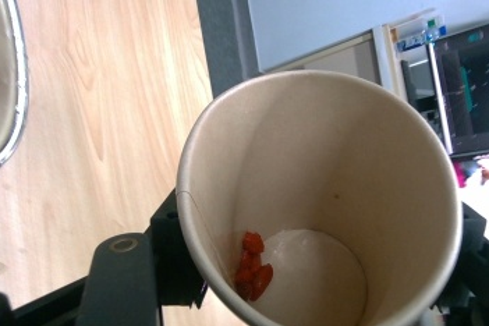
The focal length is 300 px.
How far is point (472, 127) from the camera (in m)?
1.536
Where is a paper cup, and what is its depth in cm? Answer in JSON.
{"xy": [316, 169], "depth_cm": 12.6}
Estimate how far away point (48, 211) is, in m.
0.259
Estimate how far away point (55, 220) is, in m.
0.263
